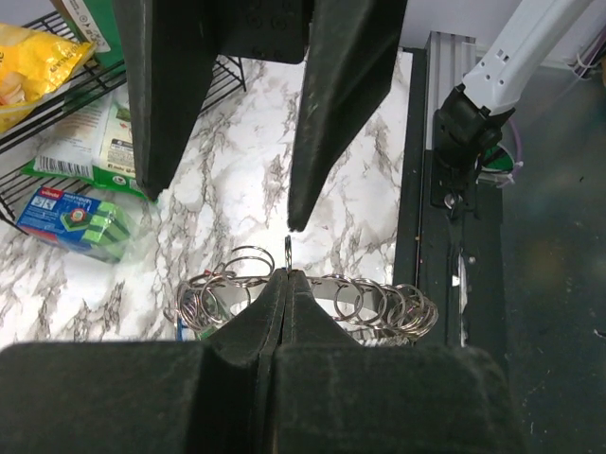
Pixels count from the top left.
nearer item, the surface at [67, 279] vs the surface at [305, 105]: The surface at [305, 105].
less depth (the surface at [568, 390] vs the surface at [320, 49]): The surface at [320, 49].
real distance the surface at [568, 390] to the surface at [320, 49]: 569 mm.
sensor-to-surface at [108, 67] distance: 474 mm.
